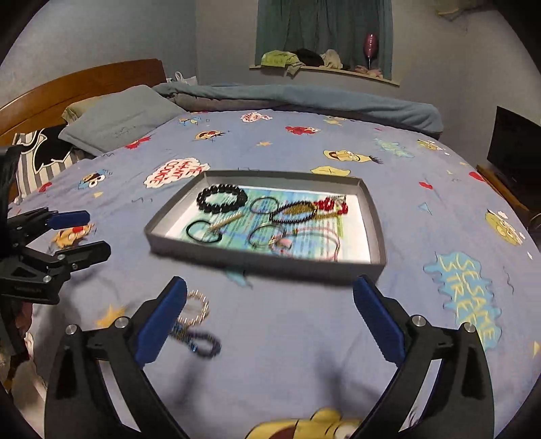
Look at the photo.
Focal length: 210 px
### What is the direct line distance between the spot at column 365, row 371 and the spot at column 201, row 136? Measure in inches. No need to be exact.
31

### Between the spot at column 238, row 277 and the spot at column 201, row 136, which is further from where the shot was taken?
spot at column 201, row 136

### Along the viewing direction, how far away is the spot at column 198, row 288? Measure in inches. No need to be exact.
8

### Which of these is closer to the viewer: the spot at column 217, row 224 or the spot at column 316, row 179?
spot at column 217, row 224

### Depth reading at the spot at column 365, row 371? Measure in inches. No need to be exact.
5

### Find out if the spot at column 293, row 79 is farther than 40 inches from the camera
yes

